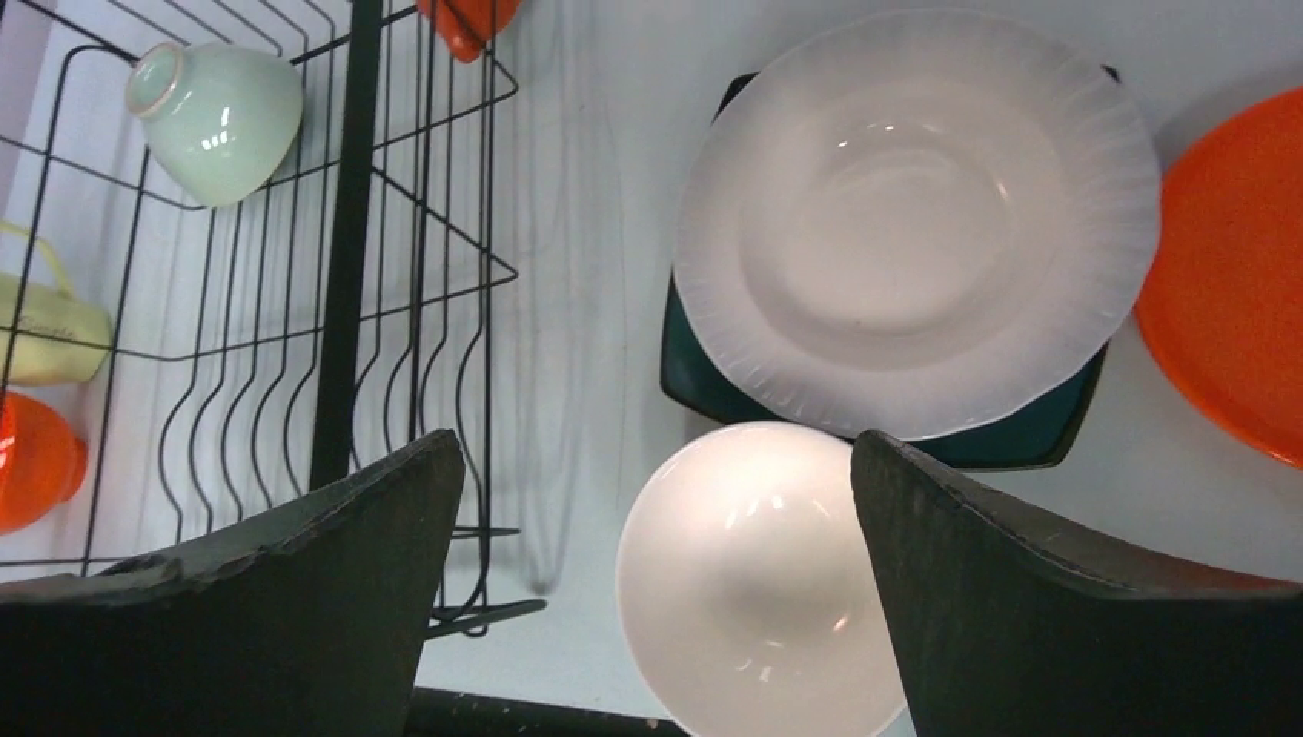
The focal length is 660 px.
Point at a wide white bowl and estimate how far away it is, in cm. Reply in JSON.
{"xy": [913, 215], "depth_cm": 28.8}
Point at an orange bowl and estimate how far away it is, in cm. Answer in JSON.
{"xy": [31, 462], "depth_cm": 46.4}
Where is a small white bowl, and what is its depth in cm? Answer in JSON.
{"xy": [759, 576], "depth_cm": 29.4}
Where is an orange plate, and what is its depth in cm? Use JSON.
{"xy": [1231, 307], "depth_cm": 24.3}
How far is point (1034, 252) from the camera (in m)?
0.254
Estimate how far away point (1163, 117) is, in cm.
27.4
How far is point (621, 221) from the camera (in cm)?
36.7
